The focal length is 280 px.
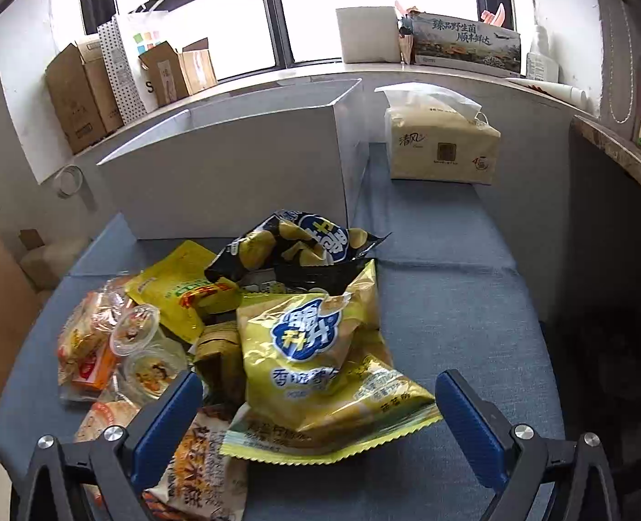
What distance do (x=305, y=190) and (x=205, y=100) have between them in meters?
0.356

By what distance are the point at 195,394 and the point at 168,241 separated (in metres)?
0.255

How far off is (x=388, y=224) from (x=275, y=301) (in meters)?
0.147

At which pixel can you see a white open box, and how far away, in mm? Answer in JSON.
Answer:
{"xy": [234, 163], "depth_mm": 218}

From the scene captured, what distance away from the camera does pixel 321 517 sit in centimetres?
9.6

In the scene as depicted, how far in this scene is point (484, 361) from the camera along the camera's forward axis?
14.8 cm

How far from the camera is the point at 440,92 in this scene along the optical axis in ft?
0.861

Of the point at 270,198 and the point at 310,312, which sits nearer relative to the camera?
the point at 310,312

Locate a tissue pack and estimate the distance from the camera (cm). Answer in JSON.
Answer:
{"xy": [439, 144], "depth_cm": 28.6}

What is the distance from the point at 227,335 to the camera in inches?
5.90

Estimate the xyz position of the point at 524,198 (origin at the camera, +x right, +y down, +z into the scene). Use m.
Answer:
(0.400, -0.134, 0.439)

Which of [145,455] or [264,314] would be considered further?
[264,314]

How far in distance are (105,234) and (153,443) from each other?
1.445ft

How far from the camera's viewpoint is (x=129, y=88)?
0.598m

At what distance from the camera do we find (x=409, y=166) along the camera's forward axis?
0.314m

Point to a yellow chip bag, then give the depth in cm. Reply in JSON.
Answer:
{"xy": [321, 365], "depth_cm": 11.8}

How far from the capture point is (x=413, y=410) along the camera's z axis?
10.8 centimetres

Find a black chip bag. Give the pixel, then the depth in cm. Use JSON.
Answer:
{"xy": [293, 246], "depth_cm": 18.5}

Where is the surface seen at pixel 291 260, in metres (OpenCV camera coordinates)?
(-0.019, 0.000, 0.186)

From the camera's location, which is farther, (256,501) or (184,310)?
(184,310)

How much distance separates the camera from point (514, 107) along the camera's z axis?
0.336 m
